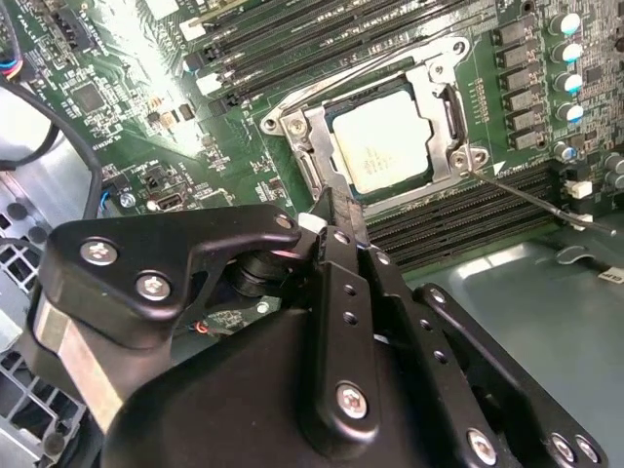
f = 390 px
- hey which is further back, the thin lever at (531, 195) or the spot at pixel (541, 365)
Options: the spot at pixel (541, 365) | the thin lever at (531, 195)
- the thin lever at (531, 195)
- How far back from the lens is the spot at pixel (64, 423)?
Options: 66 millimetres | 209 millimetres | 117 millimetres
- 209 millimetres
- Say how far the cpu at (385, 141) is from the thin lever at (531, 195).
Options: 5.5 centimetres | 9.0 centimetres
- 9.0 centimetres
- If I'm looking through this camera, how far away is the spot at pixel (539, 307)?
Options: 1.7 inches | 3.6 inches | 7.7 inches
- 7.7 inches
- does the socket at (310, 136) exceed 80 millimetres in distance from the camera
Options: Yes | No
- Yes
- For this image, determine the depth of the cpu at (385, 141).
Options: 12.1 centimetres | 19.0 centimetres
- 19.0 centimetres
